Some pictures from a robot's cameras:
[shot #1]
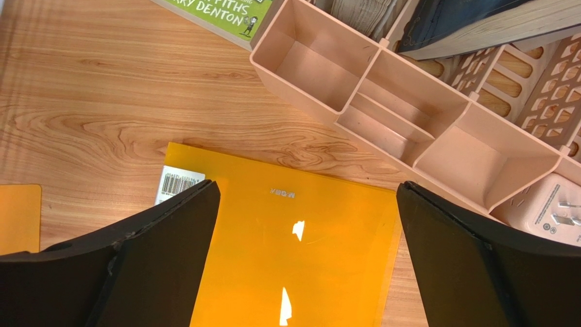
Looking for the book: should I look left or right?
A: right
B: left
A
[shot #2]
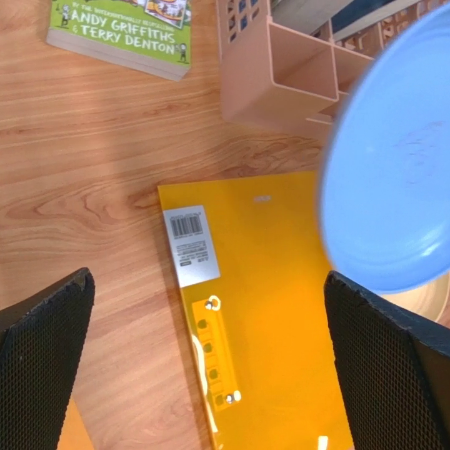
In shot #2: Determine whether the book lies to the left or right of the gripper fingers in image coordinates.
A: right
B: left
B
